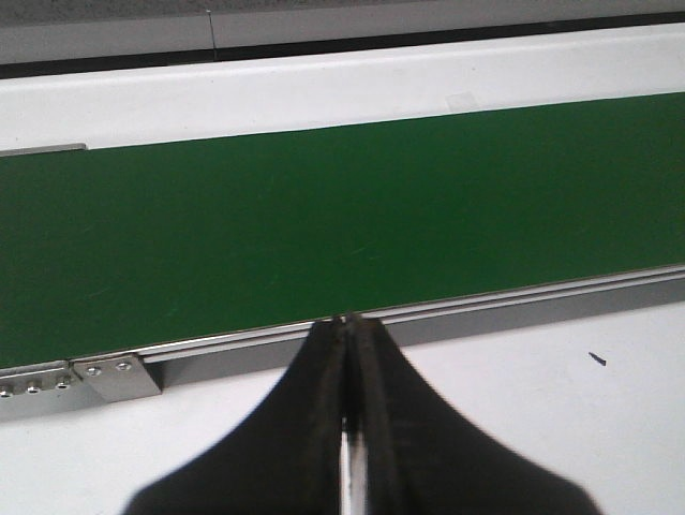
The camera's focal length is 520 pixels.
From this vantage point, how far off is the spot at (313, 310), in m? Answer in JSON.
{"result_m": 0.307}
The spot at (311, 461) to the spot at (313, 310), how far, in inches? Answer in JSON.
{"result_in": 9.5}
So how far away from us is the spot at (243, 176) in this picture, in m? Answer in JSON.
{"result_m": 0.354}
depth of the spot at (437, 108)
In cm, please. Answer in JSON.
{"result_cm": 49.6}
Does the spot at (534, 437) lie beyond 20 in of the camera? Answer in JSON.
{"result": false}
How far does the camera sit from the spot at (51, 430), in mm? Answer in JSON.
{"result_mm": 330}
